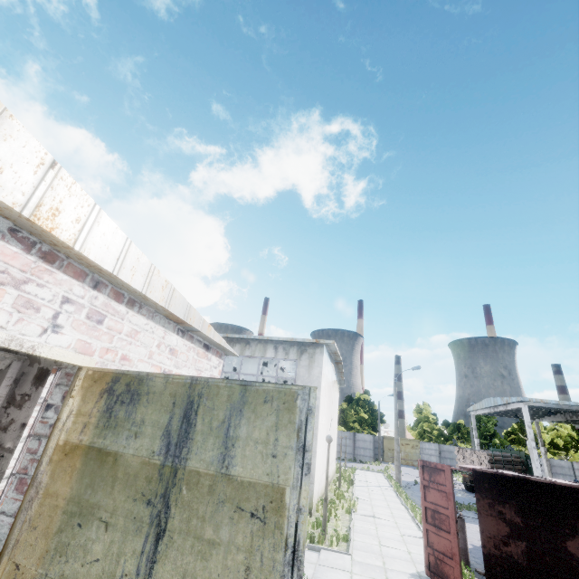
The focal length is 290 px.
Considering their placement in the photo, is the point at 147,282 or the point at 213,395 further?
the point at 147,282

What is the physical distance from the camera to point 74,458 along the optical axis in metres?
2.82

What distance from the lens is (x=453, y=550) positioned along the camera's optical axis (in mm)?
8023

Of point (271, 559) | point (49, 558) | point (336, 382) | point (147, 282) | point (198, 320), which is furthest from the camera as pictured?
point (336, 382)

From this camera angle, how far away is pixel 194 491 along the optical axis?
238 cm

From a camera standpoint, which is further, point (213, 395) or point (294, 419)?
point (213, 395)

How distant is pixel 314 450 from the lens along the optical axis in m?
14.2

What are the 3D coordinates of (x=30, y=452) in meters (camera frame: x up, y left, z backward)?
(-1.71, 2.71, -3.03)

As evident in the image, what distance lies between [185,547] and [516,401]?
109 ft

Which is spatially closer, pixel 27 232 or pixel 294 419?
pixel 294 419

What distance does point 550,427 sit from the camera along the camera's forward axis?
48188 millimetres

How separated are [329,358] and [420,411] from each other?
53844mm

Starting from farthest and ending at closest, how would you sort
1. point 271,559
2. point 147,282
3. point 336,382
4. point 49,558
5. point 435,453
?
point 435,453 → point 336,382 → point 147,282 → point 49,558 → point 271,559

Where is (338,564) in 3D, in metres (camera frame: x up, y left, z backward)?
(-8.28, -1.48, -8.70)

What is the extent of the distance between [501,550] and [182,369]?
10891 millimetres

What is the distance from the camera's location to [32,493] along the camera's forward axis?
2.79 metres

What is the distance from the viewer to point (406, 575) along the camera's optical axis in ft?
28.5

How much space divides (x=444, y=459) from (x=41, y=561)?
5732cm

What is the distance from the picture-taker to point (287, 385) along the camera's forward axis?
99.9 inches

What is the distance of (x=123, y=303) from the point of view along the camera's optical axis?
3.89 metres

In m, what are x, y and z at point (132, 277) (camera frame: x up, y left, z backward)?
(0.16, 2.01, -3.71)

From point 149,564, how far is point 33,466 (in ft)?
5.68

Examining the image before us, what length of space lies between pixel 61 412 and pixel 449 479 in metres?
10.1
